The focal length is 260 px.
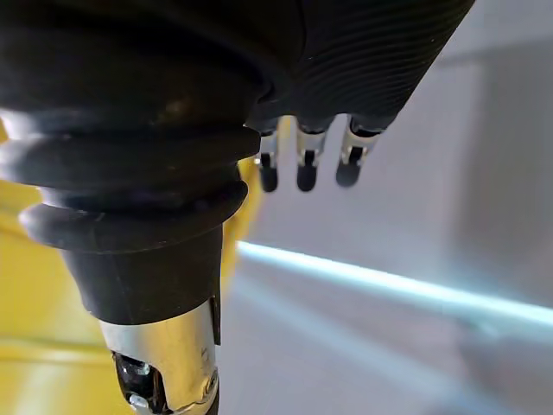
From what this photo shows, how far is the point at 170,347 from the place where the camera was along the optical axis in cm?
7.6

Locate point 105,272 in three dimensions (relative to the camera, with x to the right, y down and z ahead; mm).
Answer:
(-40, 13, 64)

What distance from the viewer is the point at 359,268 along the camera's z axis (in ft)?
2.48

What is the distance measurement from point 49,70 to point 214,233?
0.146ft

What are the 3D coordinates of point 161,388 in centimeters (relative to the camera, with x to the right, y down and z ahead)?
(-3.4, 5.3, 8.2)

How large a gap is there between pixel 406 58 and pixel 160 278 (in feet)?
0.27

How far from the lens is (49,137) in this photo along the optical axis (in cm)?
4.8

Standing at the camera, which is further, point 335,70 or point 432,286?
point 432,286

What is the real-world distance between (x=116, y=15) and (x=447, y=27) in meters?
0.07

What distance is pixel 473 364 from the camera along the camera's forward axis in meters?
0.55

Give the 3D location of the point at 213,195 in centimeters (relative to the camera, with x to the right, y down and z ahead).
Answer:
(-1.4, -0.6, 6.4)

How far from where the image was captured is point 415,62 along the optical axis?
0.225 ft

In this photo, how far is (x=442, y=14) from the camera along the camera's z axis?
0.07 metres

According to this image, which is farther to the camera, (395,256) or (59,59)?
(395,256)

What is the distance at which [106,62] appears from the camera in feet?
0.14

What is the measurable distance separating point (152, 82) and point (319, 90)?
5.0 centimetres

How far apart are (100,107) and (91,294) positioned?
4.8cm

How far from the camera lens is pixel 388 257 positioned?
72.6cm

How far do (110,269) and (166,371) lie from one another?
3.8 centimetres

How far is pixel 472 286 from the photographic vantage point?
610mm

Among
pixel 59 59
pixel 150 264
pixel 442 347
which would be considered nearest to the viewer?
pixel 59 59

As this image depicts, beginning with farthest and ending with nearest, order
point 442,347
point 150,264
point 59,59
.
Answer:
point 442,347
point 150,264
point 59,59

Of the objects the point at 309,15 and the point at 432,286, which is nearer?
the point at 309,15
